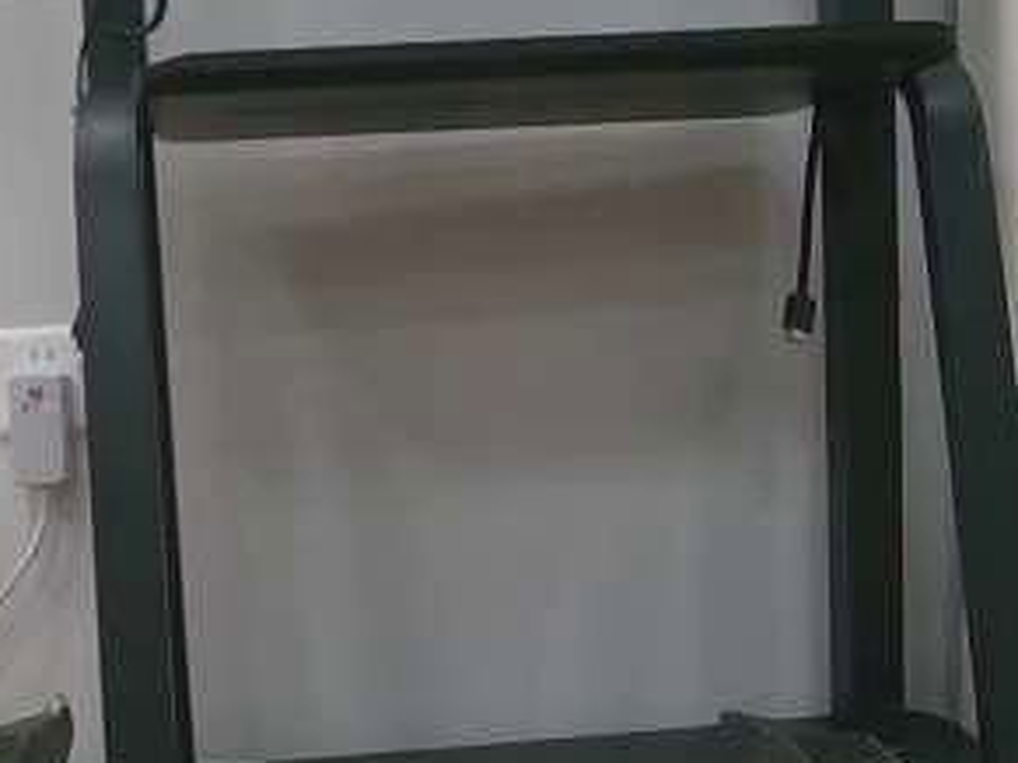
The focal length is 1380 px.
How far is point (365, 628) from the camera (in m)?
1.112
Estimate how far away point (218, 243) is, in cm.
107.5
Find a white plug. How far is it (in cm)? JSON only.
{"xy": [36, 393], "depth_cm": 105.8}
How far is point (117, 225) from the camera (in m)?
0.808
